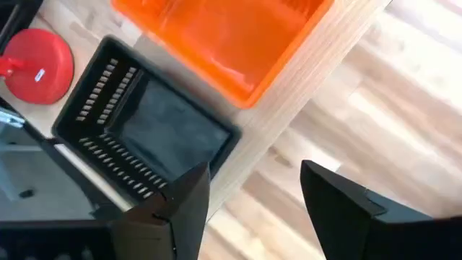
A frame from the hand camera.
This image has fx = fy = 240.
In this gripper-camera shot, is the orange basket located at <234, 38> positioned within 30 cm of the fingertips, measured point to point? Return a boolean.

true

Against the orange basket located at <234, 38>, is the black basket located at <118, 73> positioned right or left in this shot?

left

